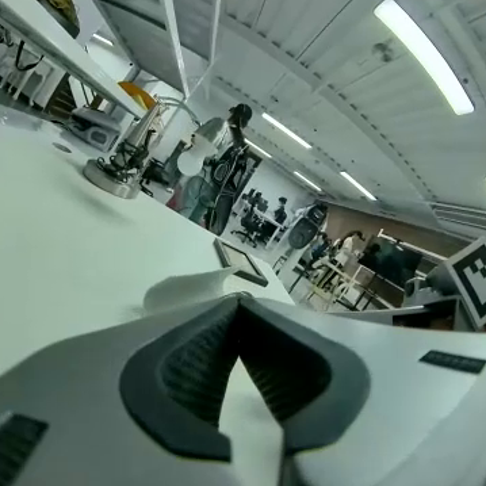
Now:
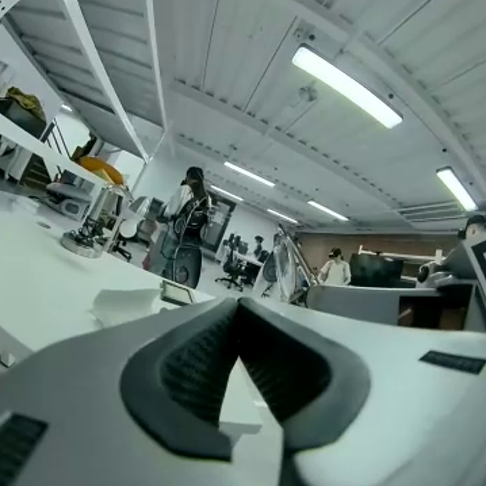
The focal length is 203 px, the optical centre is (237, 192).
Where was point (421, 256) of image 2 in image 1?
[438, 255]
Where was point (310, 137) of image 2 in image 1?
[364, 103]
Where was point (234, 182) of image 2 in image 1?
[266, 136]
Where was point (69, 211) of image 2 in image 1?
[95, 140]
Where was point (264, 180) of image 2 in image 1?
[300, 140]
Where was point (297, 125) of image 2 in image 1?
[354, 86]
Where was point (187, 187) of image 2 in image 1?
[228, 132]
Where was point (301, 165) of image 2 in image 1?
[343, 132]
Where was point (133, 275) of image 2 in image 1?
[179, 227]
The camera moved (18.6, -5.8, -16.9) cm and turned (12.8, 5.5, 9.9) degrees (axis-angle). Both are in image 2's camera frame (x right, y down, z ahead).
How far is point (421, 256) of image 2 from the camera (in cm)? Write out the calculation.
Match in image 1: (438, 255)
Lens distortion: too large to triangulate
Depth by eye ≈ 343.2 cm
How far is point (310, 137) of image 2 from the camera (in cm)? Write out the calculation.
Match in image 1: (364, 103)
Lens distortion: too large to triangulate
Depth by eye ≈ 301.8 cm
